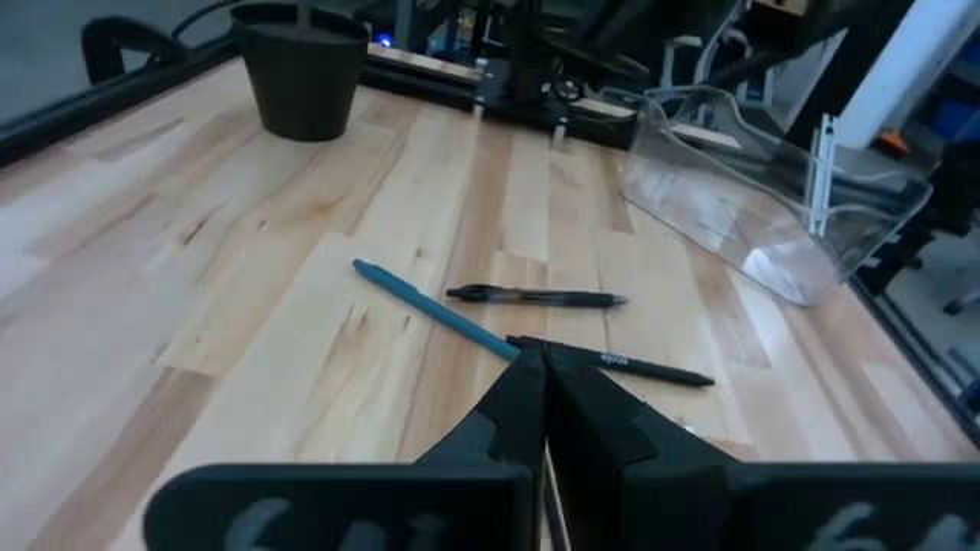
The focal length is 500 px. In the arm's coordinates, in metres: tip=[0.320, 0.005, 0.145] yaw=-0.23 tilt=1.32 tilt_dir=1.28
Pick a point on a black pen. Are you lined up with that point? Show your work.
Black pen: at (475, 293)
Spot straight below the gripper: below the image
Error right in the image ≈ 0.008 m
Error up in the image ≈ 0.209 m
Image right, in the arm's axes = (cos(yaw), sin(yaw)) = (cos(-0.23), sin(-0.23)) = (0.974, -0.228)
Image up, in the arm's axes = (-sin(yaw), cos(yaw)) = (0.228, 0.974)
Move = error right × image right + error up × image up = 0.008 × (0.974, -0.228) + 0.209 × (0.228, 0.974) = (0.055, 0.202) m
New position = tip + move = (0.320, 0.005) + (0.055, 0.202) = (0.375, 0.207) m
Length of the move = √(0.055² + 0.202²) = 0.209 m
Lined up (within 0.02 m)? 0.209 ≥ 0.02, so no
